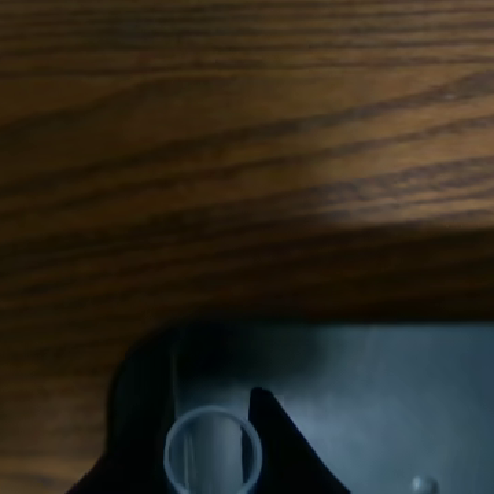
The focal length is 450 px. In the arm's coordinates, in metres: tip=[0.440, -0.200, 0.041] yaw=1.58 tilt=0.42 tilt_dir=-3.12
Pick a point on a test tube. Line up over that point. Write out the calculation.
Test tube: at (212, 454)
Spot straight below the gripper: (212, 356)
Gap right in the picture ~ 0.001 m
Gap up in the picture ~ -0.029 m
Picture right, in the arm's axes = (cos(yaw), sin(yaw)) = (cos(1.58), sin(1.58)) = (-0.009, 1.000)
Picture up, in the arm's axes = (-sin(yaw), cos(yaw)) = (-1.000, -0.009)
Move = gap right * picture right + gap up * picture up = 0.001 * (-0.009, 1.000) + (-0.029) * (-1.000, -0.009) = (0.029, 0.001) m
New position = tip + move = (0.440, -0.200) + (0.029, 0.001) = (0.469, -0.199) m
Length of the move = sqrt(0.029**2 + 0.001**2) = 0.029 m
Lined up before moving (within 0.02 m)? 0.029 >= 0.02, so no
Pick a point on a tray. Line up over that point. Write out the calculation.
Tray: at (493, 398)
Spot straight below the gripper: (212, 356)
Gap right in the picture ~ 0.089 m
Gap up in the picture ~ -0.010 m
Picture right, in the arm's axes = (cos(yaw), sin(yaw)) = (cos(1.58), sin(1.58)) = (-0.009, 1.000)
Picture up, in the arm's axes = (-sin(yaw), cos(yaw)) = (-1.000, -0.009)
Move = gap right * picture right + gap up * picture up = 0.089 * (-0.009, 1.000) + (-0.010) * (-1.000, -0.009) = (0.009, 0.089) m
New position = tip + move = (0.440, -0.200) + (0.009, 0.089) = (0.449, -0.111) m
Length of the move = sqrt(0.009**2 + 0.089**2) = 0.089 m
Lined up before moving (within 0.02 m)? 0.089 >= 0.02, so no
